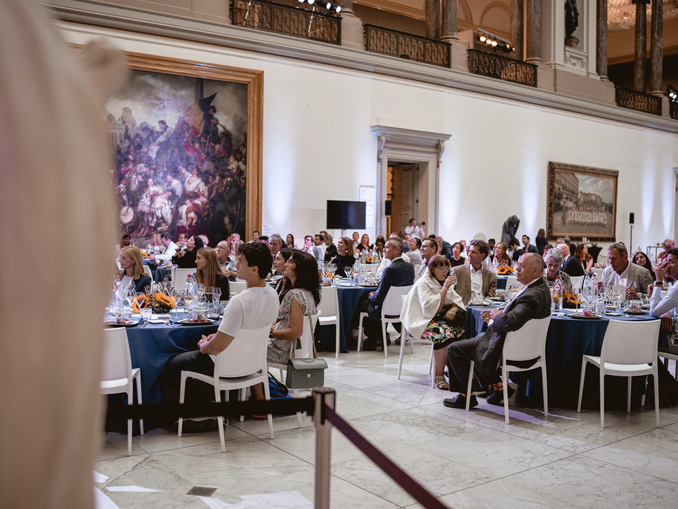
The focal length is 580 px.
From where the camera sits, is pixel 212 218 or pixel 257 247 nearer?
pixel 257 247

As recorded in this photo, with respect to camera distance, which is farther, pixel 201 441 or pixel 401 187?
pixel 401 187

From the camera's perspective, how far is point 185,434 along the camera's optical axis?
14.3 feet

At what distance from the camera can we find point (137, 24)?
11145 millimetres

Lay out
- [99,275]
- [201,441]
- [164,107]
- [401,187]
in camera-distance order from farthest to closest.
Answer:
[401,187]
[164,107]
[201,441]
[99,275]

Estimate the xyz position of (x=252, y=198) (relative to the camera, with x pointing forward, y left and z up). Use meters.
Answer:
(12.52, 1.88, 1.22)

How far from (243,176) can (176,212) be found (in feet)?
5.55

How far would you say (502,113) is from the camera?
16.6 m

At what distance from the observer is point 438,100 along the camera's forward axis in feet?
50.2

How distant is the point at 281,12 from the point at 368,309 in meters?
8.29

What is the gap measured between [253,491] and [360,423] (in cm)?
148

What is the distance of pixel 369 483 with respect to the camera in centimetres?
351

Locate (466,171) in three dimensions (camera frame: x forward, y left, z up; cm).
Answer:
(1596, -350, 228)

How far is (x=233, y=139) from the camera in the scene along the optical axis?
12368 mm

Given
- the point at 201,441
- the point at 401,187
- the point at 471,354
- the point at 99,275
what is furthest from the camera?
the point at 401,187

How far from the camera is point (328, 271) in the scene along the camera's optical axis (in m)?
8.48

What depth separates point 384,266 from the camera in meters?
8.95

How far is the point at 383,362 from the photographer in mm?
6962

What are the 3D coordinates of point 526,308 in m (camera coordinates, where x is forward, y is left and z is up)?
(4.69, -1.51, -0.43)

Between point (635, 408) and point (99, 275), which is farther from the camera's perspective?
point (635, 408)

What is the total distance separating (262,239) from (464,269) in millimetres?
5069

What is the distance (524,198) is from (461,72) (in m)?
4.26

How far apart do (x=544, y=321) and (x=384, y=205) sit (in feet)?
31.9
